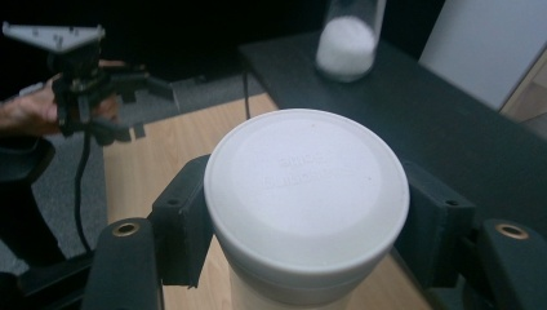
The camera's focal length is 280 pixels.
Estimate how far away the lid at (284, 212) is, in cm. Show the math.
Real span ≈ 6.2 cm
Endpoints: (217, 235), (405, 173)
Span in the image = √((405 - 217)² + (235 - 173)²) = 198 px
Distance from the camera = focal length × real span / span in the image = 280 × 6.2 / 198 = 8.8 cm
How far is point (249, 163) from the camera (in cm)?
9.2
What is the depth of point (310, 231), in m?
0.077
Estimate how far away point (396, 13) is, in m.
1.509
